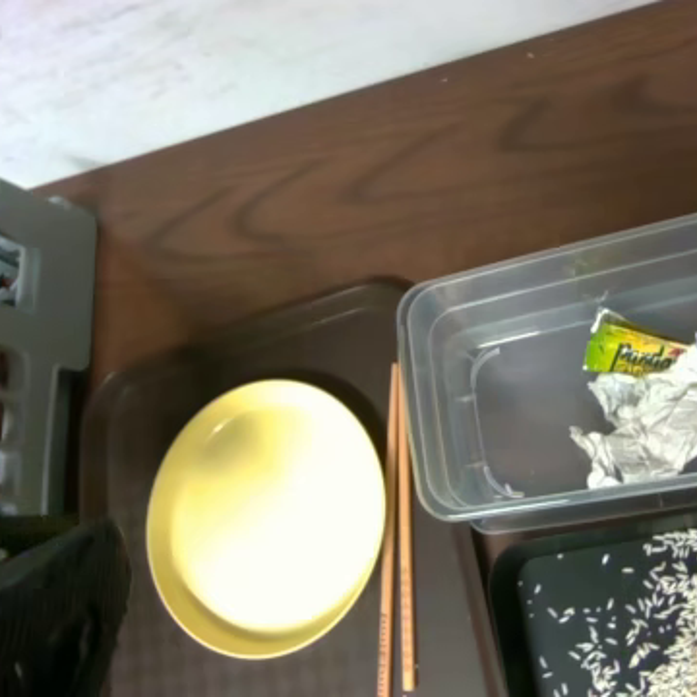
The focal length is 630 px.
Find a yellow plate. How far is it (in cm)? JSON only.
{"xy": [266, 506], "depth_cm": 45.0}
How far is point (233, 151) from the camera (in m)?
0.57
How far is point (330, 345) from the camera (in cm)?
47.7
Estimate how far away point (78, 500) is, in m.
0.50
